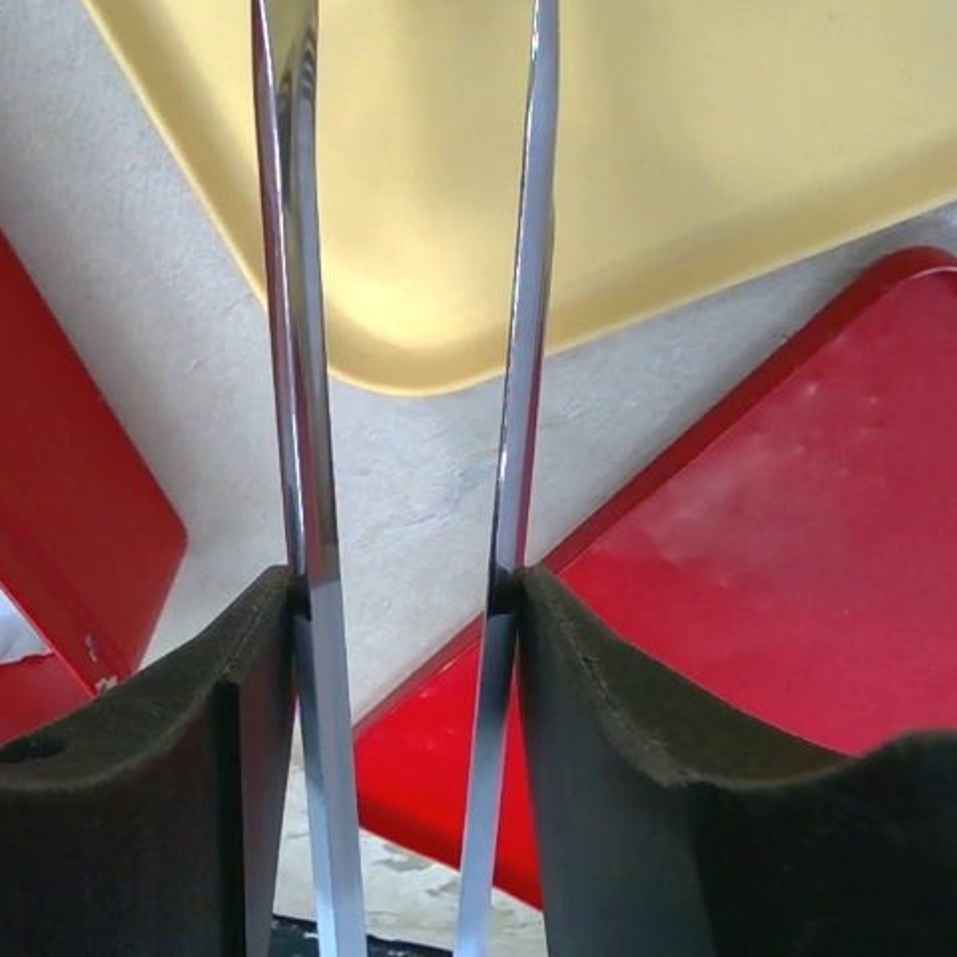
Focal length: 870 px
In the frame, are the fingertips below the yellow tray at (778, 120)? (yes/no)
Yes
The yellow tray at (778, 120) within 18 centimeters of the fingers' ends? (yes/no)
Yes
